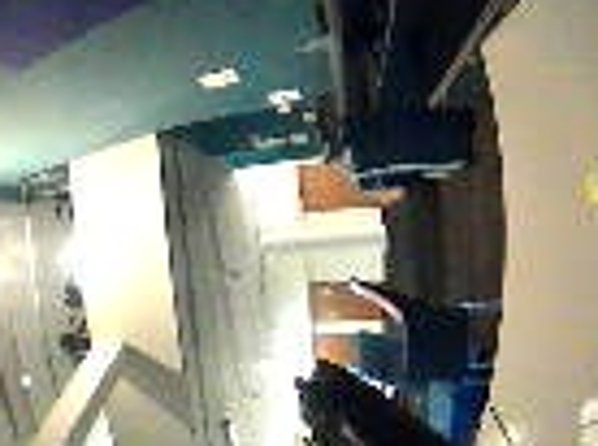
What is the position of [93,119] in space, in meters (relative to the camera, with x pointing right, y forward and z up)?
(-1.778, 2.586, 1.021)

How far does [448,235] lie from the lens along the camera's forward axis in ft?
11.720

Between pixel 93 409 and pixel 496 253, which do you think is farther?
pixel 93 409

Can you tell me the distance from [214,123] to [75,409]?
12.187 ft

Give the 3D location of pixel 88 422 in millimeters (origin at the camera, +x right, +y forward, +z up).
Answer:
(-2231, 2667, -2144)

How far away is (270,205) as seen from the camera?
226.07 inches

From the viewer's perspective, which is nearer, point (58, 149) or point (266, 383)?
point (58, 149)

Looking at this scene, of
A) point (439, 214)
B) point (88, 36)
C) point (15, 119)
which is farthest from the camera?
point (439, 214)

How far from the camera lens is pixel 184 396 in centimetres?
315.7

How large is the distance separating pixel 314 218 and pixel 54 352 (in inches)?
196.07

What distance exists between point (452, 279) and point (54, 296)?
5709 millimetres

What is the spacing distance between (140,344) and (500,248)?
3.676 m

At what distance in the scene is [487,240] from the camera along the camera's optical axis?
252.7cm

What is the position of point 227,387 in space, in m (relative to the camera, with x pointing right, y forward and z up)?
(-0.937, 4.166, -2.297)

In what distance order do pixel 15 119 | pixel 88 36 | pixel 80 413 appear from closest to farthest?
pixel 88 36
pixel 15 119
pixel 80 413

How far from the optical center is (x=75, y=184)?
362.0cm

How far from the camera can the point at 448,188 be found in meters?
3.449

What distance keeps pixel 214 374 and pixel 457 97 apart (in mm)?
3931

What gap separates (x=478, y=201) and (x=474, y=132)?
1.803 feet

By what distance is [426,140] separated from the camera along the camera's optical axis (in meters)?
2.567

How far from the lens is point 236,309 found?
15.632ft

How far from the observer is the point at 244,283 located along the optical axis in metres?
5.151
